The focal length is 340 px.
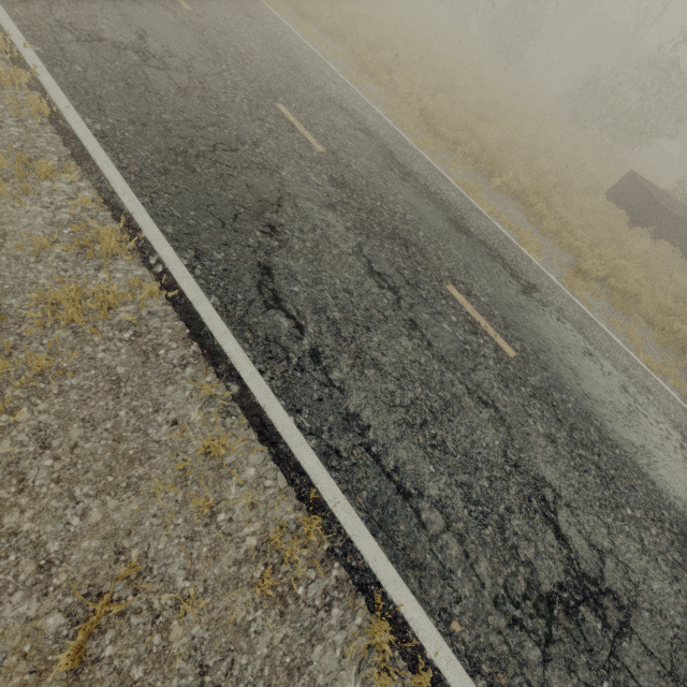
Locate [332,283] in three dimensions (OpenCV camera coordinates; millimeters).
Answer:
(-151, -799, 4605)

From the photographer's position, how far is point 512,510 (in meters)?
3.76

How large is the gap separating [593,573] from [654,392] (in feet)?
15.2

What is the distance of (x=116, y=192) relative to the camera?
13.6ft

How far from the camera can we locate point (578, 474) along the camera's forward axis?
4410 millimetres

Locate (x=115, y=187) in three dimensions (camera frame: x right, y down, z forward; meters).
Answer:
(-2.77, -1.89, 4.16)

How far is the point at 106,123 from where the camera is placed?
4680 millimetres

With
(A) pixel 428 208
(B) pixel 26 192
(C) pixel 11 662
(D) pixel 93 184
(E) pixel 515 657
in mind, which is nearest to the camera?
(C) pixel 11 662

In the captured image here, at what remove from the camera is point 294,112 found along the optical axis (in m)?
6.90

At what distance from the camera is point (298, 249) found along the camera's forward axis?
4727 mm

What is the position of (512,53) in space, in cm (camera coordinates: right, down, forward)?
(1097, -1885, 2230)

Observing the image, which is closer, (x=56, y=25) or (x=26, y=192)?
(x=26, y=192)

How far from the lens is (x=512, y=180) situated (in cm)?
1002

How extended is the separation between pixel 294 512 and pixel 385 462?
3.36 feet

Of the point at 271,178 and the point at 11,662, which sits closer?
the point at 11,662

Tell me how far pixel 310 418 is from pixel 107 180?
12.5 feet

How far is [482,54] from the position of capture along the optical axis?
23266mm

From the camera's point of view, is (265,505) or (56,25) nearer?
(265,505)

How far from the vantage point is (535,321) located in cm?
614

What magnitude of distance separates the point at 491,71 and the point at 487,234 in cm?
1920

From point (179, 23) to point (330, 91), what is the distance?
3348 mm

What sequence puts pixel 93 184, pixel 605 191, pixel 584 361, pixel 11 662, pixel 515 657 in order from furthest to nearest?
1. pixel 605 191
2. pixel 584 361
3. pixel 93 184
4. pixel 515 657
5. pixel 11 662
